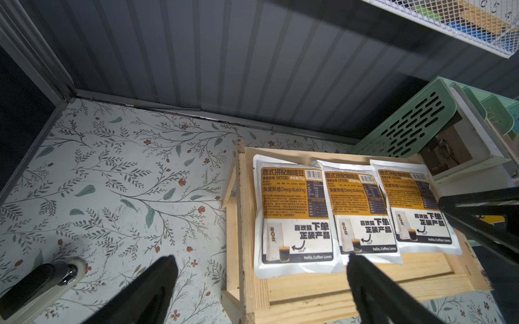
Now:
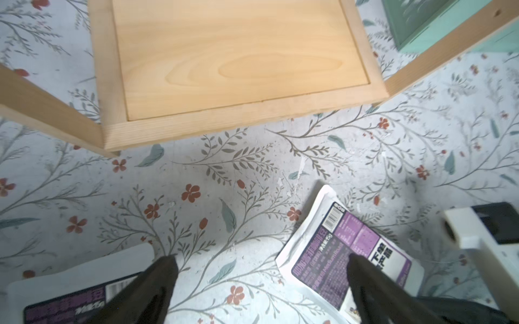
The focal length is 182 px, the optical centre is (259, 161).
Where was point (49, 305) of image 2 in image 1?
out of view
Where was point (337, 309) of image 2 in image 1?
out of view
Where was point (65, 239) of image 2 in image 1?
out of view
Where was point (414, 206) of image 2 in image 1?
out of view
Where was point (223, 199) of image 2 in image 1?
out of view
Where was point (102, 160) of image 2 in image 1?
[218, 304]
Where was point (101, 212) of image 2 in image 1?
out of view
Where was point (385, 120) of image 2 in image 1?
hidden
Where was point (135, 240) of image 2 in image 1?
out of view
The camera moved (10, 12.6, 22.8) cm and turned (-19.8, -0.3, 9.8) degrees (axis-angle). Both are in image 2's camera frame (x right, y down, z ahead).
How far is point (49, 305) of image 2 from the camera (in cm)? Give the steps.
Same point in image 1: out of view, so can't triangulate
Depth by eye ≈ 13.1 cm
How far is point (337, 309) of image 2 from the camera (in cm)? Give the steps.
Same point in image 1: out of view, so can't triangulate
Depth by eye ≈ 17.7 cm
